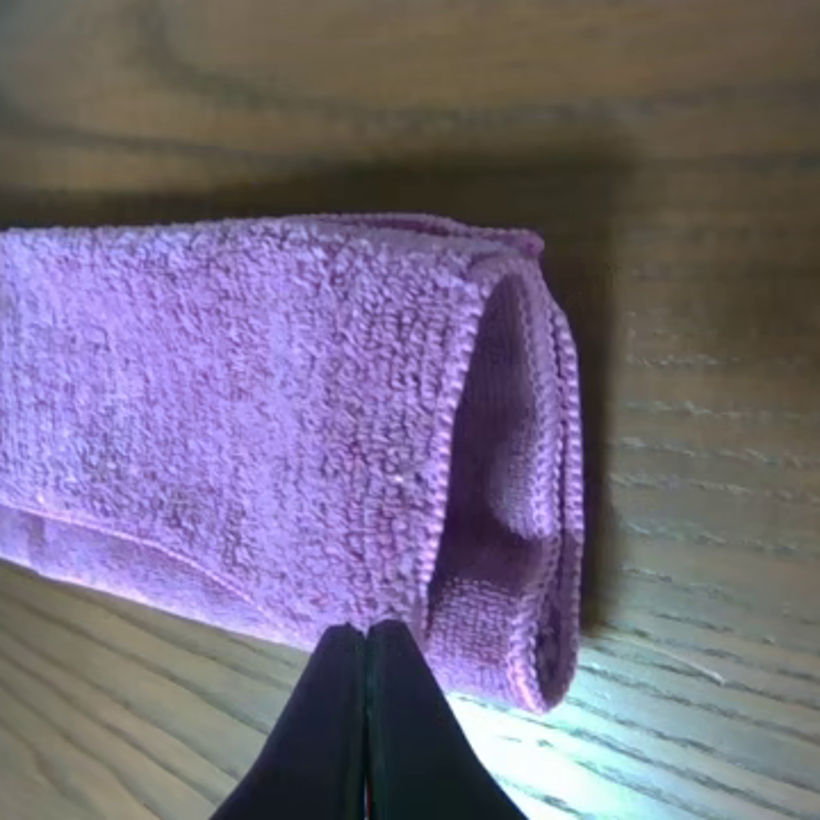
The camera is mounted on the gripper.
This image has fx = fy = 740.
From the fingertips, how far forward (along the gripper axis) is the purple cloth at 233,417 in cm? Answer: 7.1 centimeters more.
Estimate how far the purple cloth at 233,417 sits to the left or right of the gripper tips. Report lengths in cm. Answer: About 2.6 centimeters to the left.
